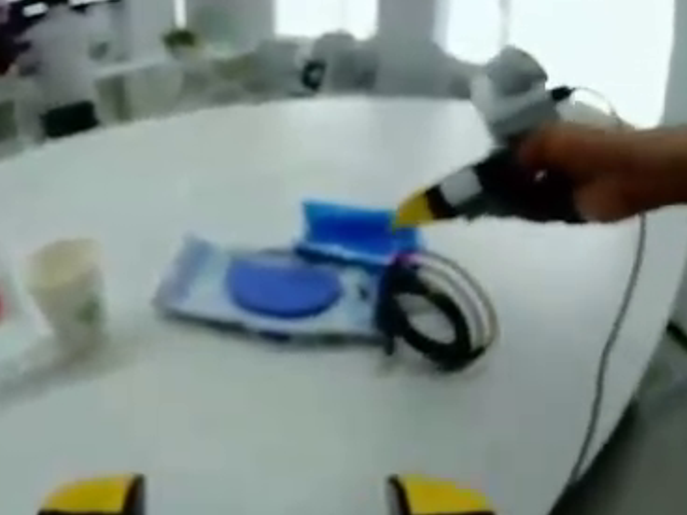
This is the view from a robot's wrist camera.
Which one's nearer, the spot at (230, 303) or the spot at (64, 96)? Answer in a sentence.

For the spot at (230, 303) versus the spot at (64, 96), closer to the camera is the spot at (230, 303).

What is the depth value of the spot at (139, 372), in mm? Answer in a sentence.

In this image, the depth of the spot at (139, 372) is roughly 272 mm.

What depth does the camera see the spot at (307, 90) at, in mm? Answer in a sentence.

The spot at (307, 90) has a depth from the camera of 2559 mm.

Which one's nearer, the spot at (355, 153) or the spot at (251, 480)? Answer in a sentence.

Between the spot at (355, 153) and the spot at (251, 480), the lens is nearest to the spot at (251, 480).

Give me the depth of the spot at (112, 407). (Unit: mm) Answer in a sentence.

The spot at (112, 407) is at a depth of 238 mm.

